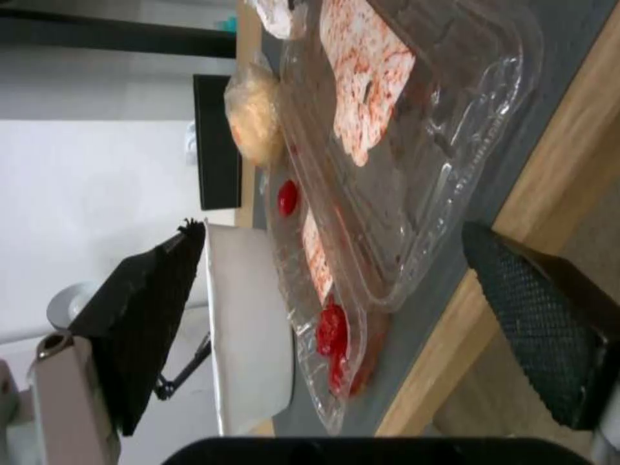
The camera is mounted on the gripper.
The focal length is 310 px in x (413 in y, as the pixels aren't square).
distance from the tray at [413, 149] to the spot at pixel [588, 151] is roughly 0.078 meters
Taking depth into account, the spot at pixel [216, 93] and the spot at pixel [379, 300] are 0.629 meters apart.
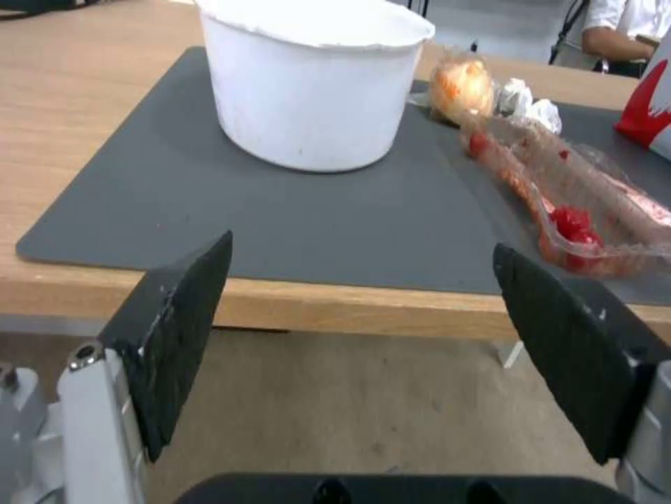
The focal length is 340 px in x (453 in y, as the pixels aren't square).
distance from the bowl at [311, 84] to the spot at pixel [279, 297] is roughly 0.133 meters
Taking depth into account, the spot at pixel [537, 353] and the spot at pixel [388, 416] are 1.084 meters apart.
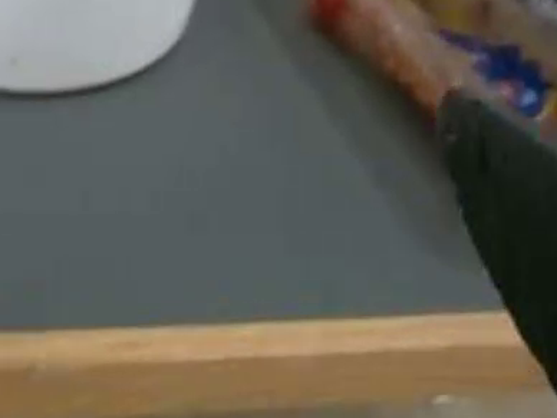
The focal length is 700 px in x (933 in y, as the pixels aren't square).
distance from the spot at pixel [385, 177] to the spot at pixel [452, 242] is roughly 0.038 meters
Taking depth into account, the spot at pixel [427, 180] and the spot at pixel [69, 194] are 0.171 meters apart.
